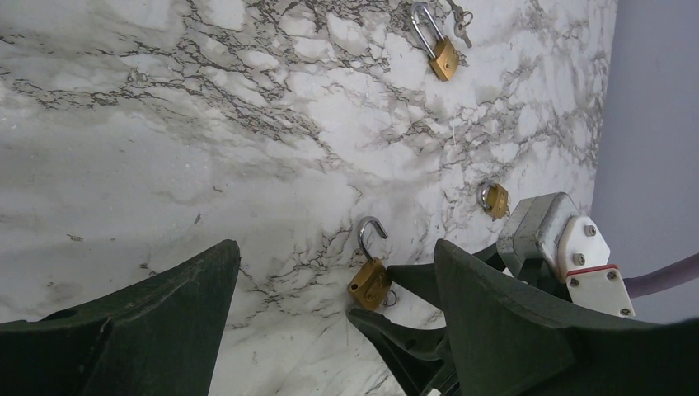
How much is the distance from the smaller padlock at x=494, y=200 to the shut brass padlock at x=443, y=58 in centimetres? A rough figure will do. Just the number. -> 19
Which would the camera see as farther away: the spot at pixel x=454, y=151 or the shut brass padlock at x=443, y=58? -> spot at pixel x=454, y=151
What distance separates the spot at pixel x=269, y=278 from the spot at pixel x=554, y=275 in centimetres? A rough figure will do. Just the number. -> 17
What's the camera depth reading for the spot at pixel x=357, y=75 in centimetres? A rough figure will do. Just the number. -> 27
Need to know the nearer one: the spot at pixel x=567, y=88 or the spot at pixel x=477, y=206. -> spot at pixel x=477, y=206
